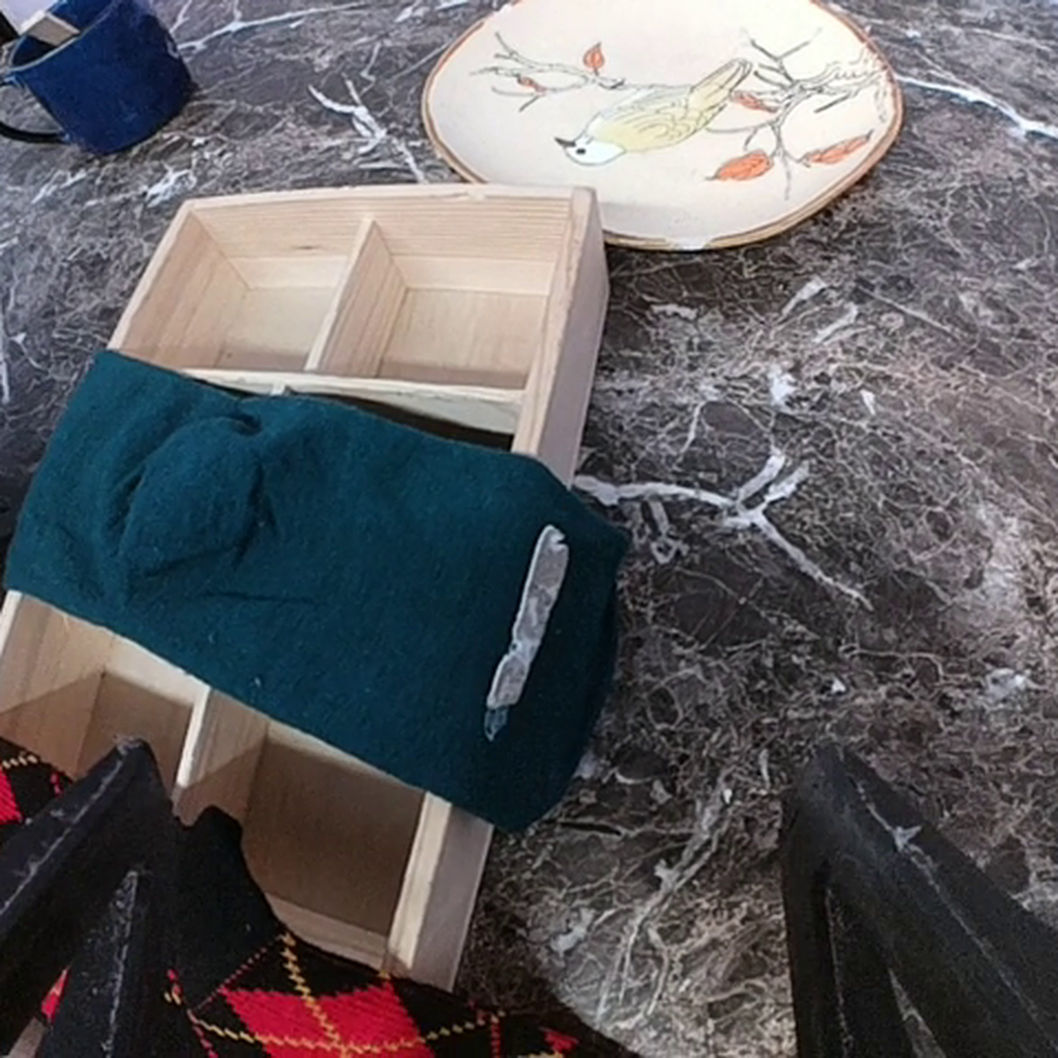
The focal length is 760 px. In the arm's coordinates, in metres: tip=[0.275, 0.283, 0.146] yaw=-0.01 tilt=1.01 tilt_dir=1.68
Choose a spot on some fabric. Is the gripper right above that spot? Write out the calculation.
Fabric: at (322, 556)
Where the gripper would land: (575, 817)
Offset right in the picture ≈ -0.055 m
Offset up in the picture ≈ 0.061 m
Picture right, in the arm's axes = (cos(yaw), sin(yaw)) = (cos(-0.01), sin(-0.01)) = (1.000, -0.010)
Picture up, in the arm's axes = (-sin(yaw), cos(yaw)) = (0.010, 1.000)
Move = offset right × picture right + offset up × picture up = -0.055 × (1.000, -0.010) + 0.061 × (0.010, 1.000) = (-0.054, 0.062) m
Target = tip + move = (0.275, 0.283) + (-0.054, 0.062) = (0.221, 0.345) m
Length of the move = √((-0.054)² + 0.062²) = 0.082 m
Lined up (within 0.02 m)? 0.082 ≥ 0.02, so no
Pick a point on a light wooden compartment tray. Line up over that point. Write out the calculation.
Light wooden compartment tray: at (435, 307)
Where the gripper would land: (575, 817)
Offset right in the picture ≈ -0.043 m
Offset up in the picture ≈ 0.181 m
Picture right, in the arm's axes = (cos(yaw), sin(yaw)) = (cos(-0.01), sin(-0.01)) = (1.000, -0.010)
Picture up, in the arm's axes = (-sin(yaw), cos(yaw)) = (0.010, 1.000)
Move = offset right × picture right + offset up × picture up = -0.043 × (1.000, -0.010) + 0.181 × (0.010, 1.000) = (-0.041, 0.181) m
Target = tip + move = (0.275, 0.283) + (-0.041, 0.181) = (0.234, 0.464) m
Length of the move = √((-0.041)² + 0.181²) = 0.186 m
Lined up already (within 0.02 m)? 0.186 ≥ 0.02, so no
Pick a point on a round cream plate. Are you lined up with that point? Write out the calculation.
Round cream plate: at (719, 120)
Where the gripper would land: (575, 817)
Offset right in the picture ≈ 0.078 m
Offset up in the picture ≈ 0.259 m
Picture right, in the arm's axes = (cos(yaw), sin(yaw)) = (cos(-0.01), sin(-0.01)) = (1.000, -0.010)
Picture up, in the arm's axes = (-sin(yaw), cos(yaw)) = (0.010, 1.000)
Move = offset right × picture right + offset up × picture up = 0.078 × (1.000, -0.010) + 0.259 × (0.010, 1.000) = (0.081, 0.258) m
Target = tip + move = (0.275, 0.283) + (0.081, 0.258) = (0.356, 0.541) m
Length of the move = √(0.081² + 0.258²) = 0.270 m
Lined up (within 0.02 m)? 0.270 ≥ 0.02, so no
